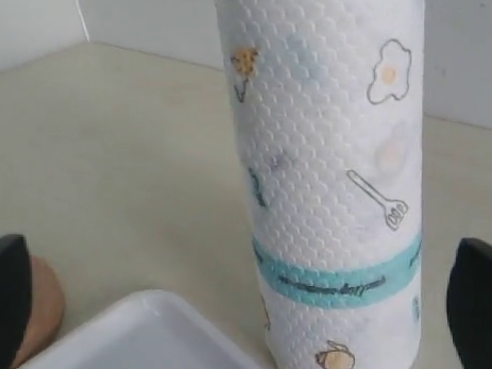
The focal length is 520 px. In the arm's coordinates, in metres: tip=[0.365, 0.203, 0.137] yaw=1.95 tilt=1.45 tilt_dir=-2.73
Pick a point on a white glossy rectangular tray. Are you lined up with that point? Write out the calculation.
White glossy rectangular tray: pixel (150, 352)
Spot straight below the gripper: below the image
Error right in the image ≈ -0.082 m
Error up in the image ≈ 0.112 m
Image right, in the arm's axes = (cos(yaw), sin(yaw)) = (cos(1.95), sin(1.95)) = (-0.370, 0.929)
Image up, in the arm's axes = (-sin(yaw), cos(yaw)) = (-0.929, -0.370)
Move = error right * image right + error up * image up = -0.082 * (-0.370, 0.929) + 0.112 * (-0.929, -0.370) = (-0.074, -0.118) m
Goal = tip + move = (0.365, 0.203) + (-0.074, -0.118) = (0.291, 0.085) m
Distance to move = sqrt((-0.074)^2 + (-0.118)^2) = 0.139 m
Lined up (within 0.02 m)? 0.139 >= 0.02, so no
